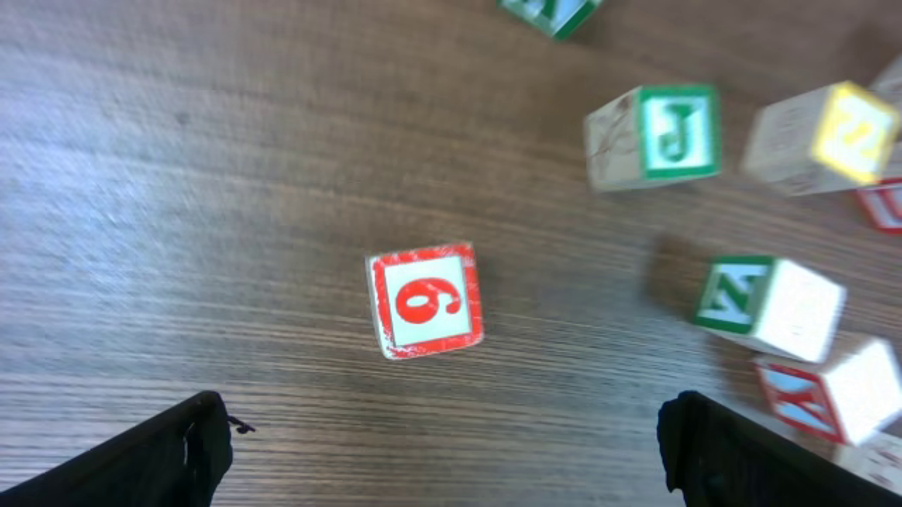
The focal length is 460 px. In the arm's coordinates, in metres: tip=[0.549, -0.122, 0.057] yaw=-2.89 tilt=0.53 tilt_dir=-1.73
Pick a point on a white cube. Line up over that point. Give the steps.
White cube: at (835, 399)
Where the gripper would land: (404, 352)
Gap right in the picture: about 0.156 m
Gap up in the picture: about -0.017 m
Picture right, in the arm's axes = (cos(yaw), sin(yaw)) = (cos(-2.89), sin(-2.89)) = (-0.969, -0.249)
Picture up, in the arm's axes = (-sin(yaw), cos(yaw)) = (0.249, -0.969)
Move = gap right * picture right + gap up * picture up = 0.156 * (-0.969, -0.249) + (-0.017) * (0.249, -0.969) = (-0.155, -0.022) m
Target = tip + move = (0.549, -0.122) + (-0.155, -0.022) = (0.394, -0.144) m
Length of the move = sqrt((-0.155)^2 + (-0.022)^2) = 0.157 m
Lined up before the move (within 0.02 m)? 0.157 >= 0.02, so no
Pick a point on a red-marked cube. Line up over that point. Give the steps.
Red-marked cube: at (424, 282)
Where the gripper would land: (404, 352)
Gap right in the picture: about 0.002 m
Gap up in the picture: about 0.026 m
Picture right, in the arm's axes = (cos(yaw), sin(yaw)) = (cos(-2.89), sin(-2.89)) = (-0.969, -0.249)
Picture up, in the arm's axes = (-sin(yaw), cos(yaw)) = (0.249, -0.969)
Move = gap right * picture right + gap up * picture up = 0.002 * (-0.969, -0.249) + 0.026 * (0.249, -0.969) = (0.005, -0.026) m
Target = tip + move = (0.549, -0.122) + (0.005, -0.026) = (0.554, -0.148) m
Length of the move = sqrt(0.005^2 + (-0.026)^2) = 0.026 m
Lined up before the move (within 0.02 m)? 0.026 >= 0.02, so no
